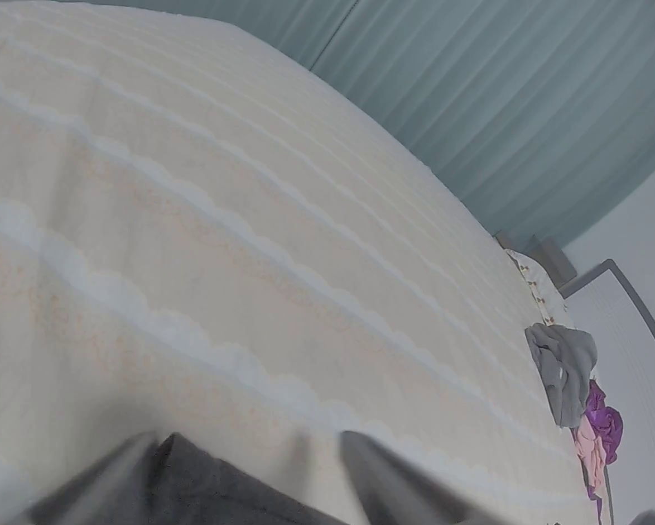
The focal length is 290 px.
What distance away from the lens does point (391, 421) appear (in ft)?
0.488

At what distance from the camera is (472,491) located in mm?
163

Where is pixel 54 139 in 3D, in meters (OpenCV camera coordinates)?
(-0.137, -0.071, 0.104)

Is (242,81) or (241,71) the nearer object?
(242,81)

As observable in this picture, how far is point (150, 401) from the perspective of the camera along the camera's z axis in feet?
0.246

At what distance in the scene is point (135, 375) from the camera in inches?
3.02

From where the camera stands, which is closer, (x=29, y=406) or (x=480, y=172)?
(x=29, y=406)

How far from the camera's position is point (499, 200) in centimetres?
150.9

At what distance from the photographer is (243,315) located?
12.4cm

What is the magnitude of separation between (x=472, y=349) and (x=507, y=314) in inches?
12.38

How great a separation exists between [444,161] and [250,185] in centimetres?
146.4

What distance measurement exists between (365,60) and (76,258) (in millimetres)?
1444

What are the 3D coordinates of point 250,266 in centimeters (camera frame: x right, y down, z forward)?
(-3.9, 0.2, 14.6)

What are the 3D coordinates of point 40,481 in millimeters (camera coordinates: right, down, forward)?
(-73, 59, 38)

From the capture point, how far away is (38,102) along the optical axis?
11.0cm

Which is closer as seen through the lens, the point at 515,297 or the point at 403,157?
the point at 515,297

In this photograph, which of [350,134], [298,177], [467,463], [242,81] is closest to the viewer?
[467,463]

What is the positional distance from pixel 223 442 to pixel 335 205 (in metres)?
0.217

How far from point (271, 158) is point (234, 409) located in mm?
208

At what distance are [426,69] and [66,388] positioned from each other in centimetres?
153.6

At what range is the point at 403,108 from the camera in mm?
1303

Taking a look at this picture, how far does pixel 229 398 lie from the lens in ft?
0.314

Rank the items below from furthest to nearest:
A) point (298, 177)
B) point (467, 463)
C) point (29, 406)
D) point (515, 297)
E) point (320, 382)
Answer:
1. point (515, 297)
2. point (298, 177)
3. point (467, 463)
4. point (320, 382)
5. point (29, 406)
